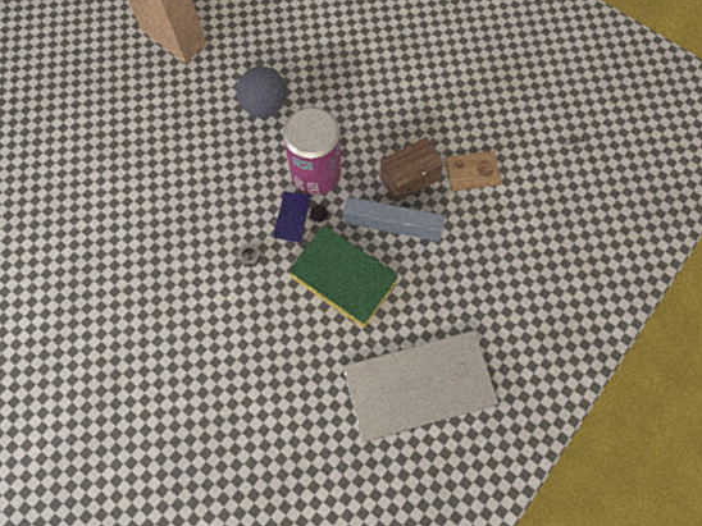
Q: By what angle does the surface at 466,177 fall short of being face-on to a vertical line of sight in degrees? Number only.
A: 0
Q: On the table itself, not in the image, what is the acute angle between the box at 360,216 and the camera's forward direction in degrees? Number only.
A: 78
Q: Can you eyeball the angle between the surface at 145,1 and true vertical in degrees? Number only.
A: 0
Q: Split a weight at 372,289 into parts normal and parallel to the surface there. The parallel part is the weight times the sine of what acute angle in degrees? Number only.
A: 0
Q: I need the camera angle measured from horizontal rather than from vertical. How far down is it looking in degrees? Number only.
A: 73
